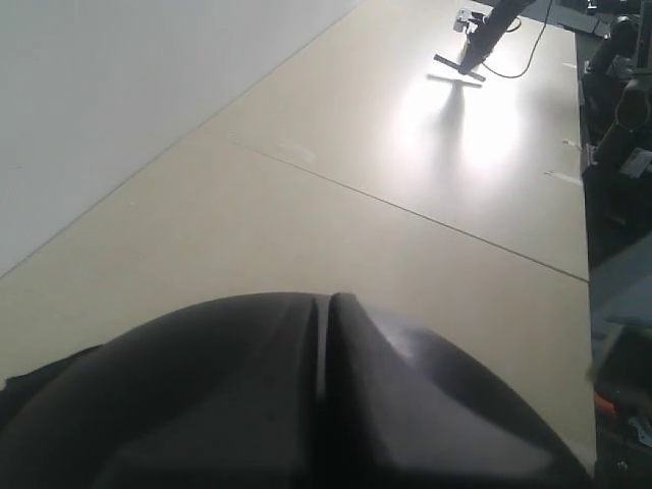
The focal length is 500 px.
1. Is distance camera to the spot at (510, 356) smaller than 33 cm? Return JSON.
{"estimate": false}
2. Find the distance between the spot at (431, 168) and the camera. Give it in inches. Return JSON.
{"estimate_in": 34.7}
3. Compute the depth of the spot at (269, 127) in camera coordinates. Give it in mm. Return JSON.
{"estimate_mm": 882}
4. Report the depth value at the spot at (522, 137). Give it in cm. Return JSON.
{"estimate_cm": 102.4}
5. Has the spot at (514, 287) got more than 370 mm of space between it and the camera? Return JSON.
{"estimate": true}
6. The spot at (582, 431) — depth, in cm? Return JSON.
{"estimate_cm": 54.7}
